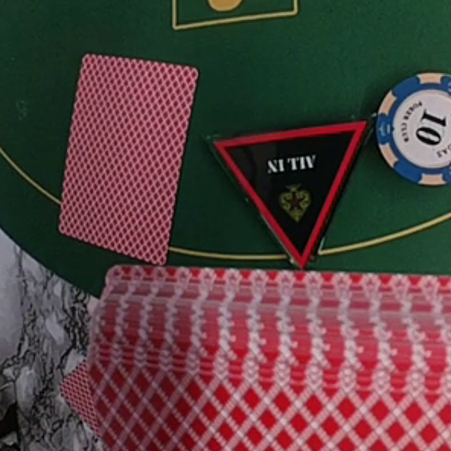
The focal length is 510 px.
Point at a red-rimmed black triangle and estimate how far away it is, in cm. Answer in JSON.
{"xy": [294, 171], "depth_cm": 19.3}
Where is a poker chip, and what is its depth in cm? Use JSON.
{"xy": [433, 121], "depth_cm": 17.5}
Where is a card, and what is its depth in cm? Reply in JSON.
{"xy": [131, 116], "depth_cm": 21.8}
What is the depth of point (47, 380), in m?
0.258
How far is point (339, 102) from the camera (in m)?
0.195
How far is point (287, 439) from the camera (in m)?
0.059
